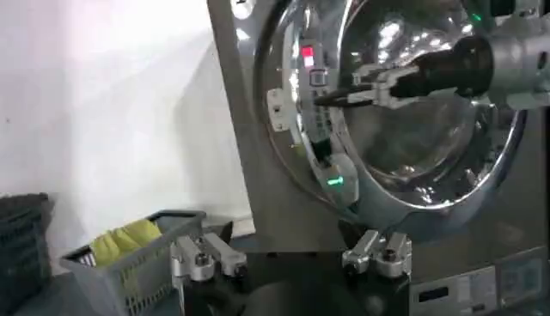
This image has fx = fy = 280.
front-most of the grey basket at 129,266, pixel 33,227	the grey basket at 129,266
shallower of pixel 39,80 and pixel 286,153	pixel 286,153
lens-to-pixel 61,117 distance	1.29m
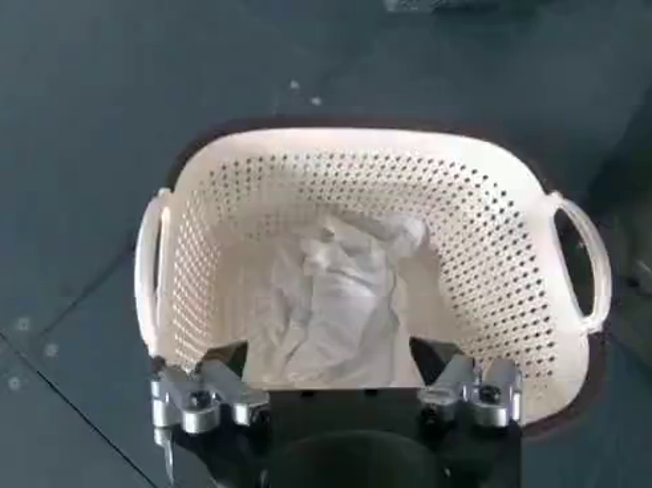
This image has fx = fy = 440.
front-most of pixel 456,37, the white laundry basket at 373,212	the white laundry basket at 373,212
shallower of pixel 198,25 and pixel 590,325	pixel 590,325
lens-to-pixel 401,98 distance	0.76m
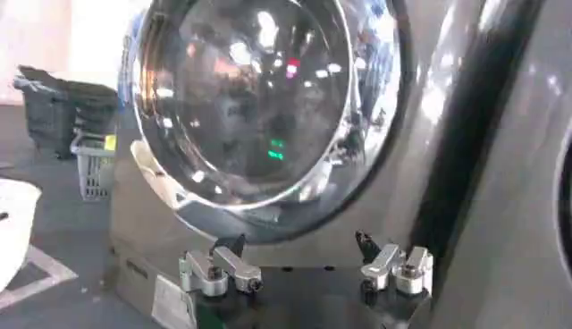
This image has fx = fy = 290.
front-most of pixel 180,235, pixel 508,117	pixel 508,117
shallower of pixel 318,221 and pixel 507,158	pixel 507,158
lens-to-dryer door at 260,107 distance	0.55m
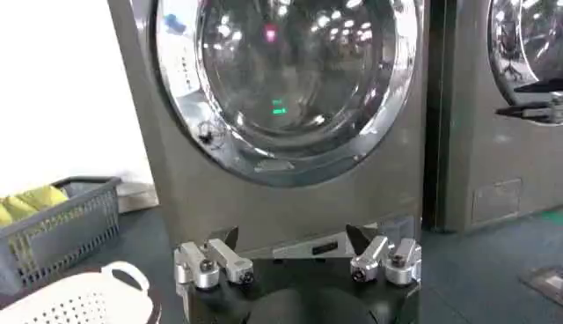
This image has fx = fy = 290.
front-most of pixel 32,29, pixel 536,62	pixel 536,62
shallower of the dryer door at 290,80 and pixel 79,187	the dryer door at 290,80
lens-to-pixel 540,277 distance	0.66m
